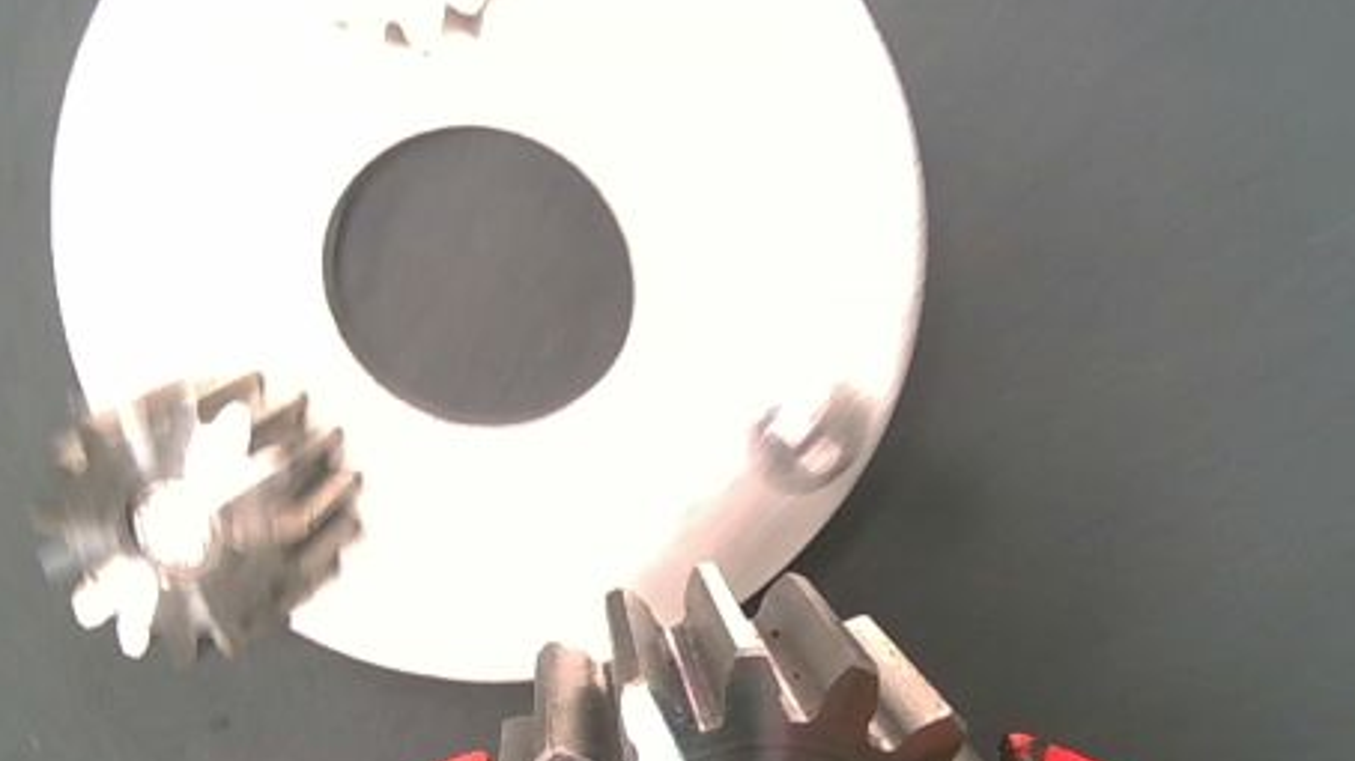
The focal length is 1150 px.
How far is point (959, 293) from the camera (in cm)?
18.9
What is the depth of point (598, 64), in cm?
17.4
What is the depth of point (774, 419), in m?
0.187
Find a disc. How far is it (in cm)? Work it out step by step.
Position in the image: (676, 34)
Edges: (71, 338), (913, 138)
Span in the image = √((913 - 71)² + (338 - 138)²) = 865 px
Real span ≈ 13.8 cm
Distance = focal length · real span / span in the image = 1150 · 13.8 / 865 = 18.3 cm
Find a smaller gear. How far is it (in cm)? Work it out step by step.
Position in the image: (198, 517)
Edges: (47, 577), (340, 465)
Span in the image = √((340 - 47)² + (577 - 465)²) = 314 px
Real span ≈ 4.6 cm
Distance = focal length · real span / span in the image = 1150 · 4.6 / 314 = 16.8 cm
